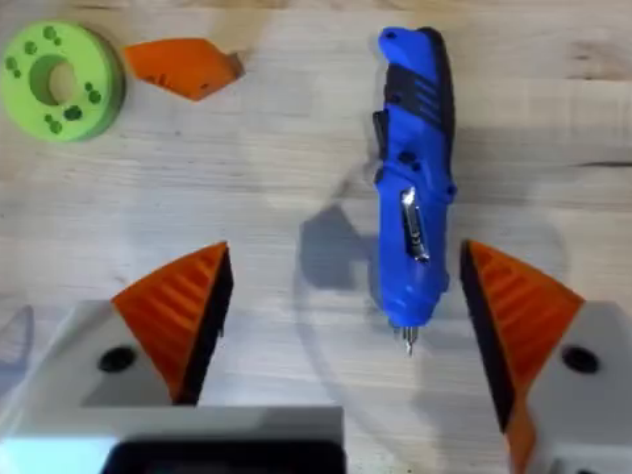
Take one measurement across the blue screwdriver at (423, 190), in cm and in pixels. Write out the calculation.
Physical size ≈ 5.4 cm
Edges: (378, 191), (456, 190)
Apparent size = √((456 − 378)² + (191 − 190)²) = 78 px
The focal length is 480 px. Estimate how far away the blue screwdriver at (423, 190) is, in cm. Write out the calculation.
Depth = focal length × physical size / apparent size = 480 × 5.4 / 78 = 33.2 cm
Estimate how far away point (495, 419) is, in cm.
36.9
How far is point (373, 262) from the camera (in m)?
0.368
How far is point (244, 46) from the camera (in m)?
0.361
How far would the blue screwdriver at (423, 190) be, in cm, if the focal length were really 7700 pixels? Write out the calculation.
Depth = focal length × physical size / apparent size = 7700 × 5.4 / 78 = 533.1 cm
